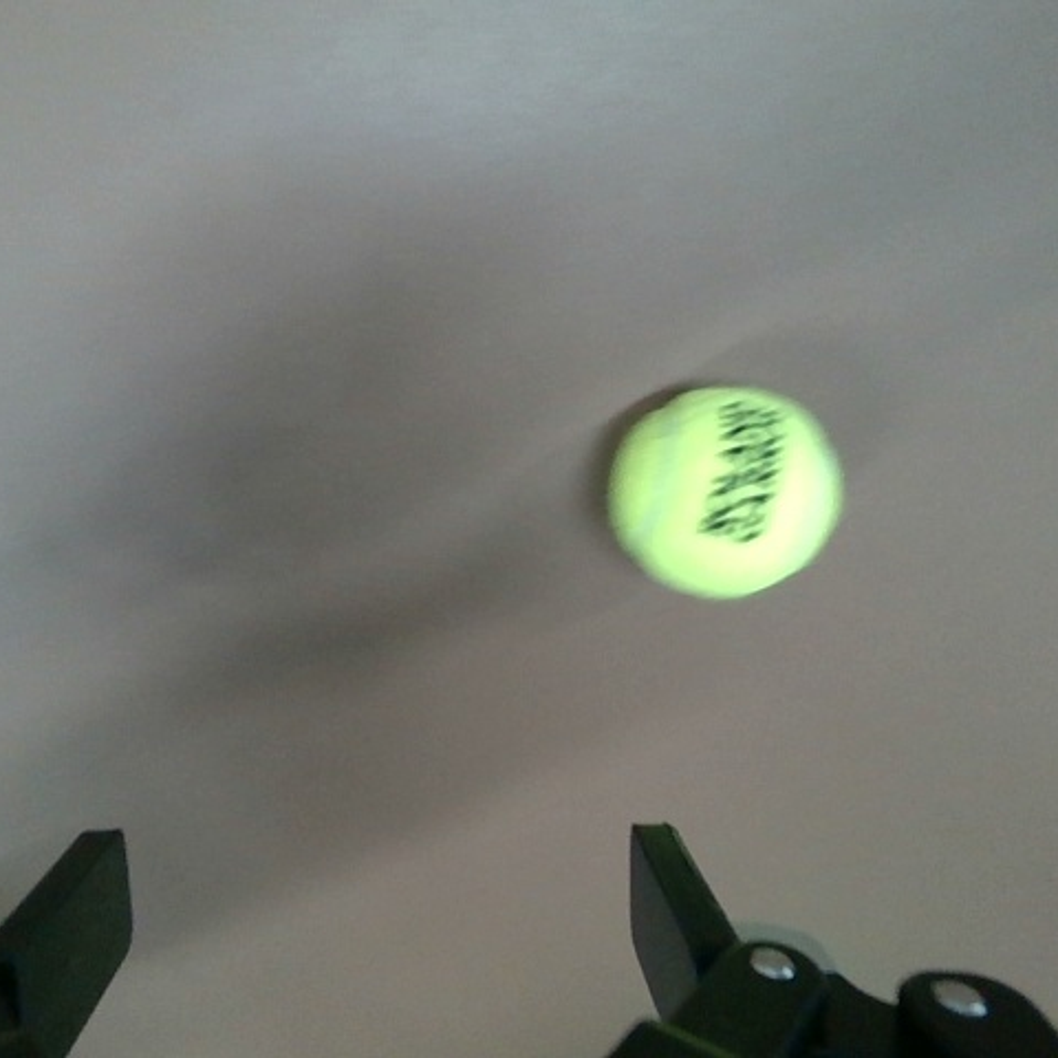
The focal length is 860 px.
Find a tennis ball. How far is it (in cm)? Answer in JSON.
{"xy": [724, 479], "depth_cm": 25.7}
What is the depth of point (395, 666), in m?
0.347
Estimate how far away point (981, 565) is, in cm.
33.3
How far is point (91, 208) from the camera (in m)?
0.273
